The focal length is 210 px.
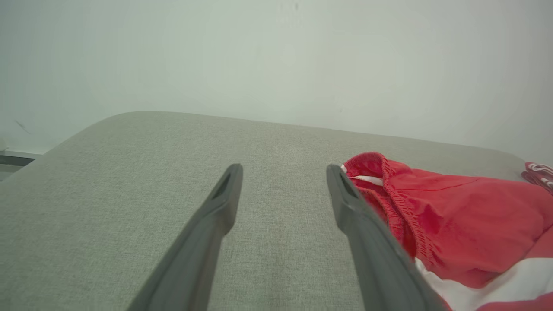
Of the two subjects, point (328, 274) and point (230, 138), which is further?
point (230, 138)

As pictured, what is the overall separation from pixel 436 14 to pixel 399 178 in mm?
551

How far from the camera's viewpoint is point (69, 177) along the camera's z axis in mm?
255

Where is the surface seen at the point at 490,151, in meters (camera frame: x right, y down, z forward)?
(0.542, -0.030, 0.504)

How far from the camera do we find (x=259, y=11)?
1.690 feet

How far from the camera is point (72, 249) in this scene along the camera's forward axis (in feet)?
0.594

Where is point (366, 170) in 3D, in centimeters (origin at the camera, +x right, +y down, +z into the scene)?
(12.0, 0.9, 27.8)

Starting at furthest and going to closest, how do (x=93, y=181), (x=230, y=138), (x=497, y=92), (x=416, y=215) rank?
(x=497, y=92), (x=230, y=138), (x=93, y=181), (x=416, y=215)

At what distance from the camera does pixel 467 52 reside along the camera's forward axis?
57.1 centimetres

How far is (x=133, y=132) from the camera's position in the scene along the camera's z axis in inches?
14.29

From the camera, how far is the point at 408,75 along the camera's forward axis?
604 millimetres

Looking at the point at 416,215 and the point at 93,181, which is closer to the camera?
the point at 416,215

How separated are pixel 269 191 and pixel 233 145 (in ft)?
0.402

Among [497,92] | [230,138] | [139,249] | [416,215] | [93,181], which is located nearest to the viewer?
[139,249]

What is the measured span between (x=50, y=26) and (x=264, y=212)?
0.755 metres

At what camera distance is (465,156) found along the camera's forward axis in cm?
43.9

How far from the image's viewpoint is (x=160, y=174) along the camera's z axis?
27.0 centimetres

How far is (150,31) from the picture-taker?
20.69 inches

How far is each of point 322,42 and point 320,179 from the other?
0.438 m

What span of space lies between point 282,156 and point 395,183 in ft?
0.534

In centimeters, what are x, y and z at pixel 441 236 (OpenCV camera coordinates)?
(17.2, 7.6, 21.0)

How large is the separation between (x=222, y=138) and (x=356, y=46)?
18.03 inches

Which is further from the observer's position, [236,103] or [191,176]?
[236,103]
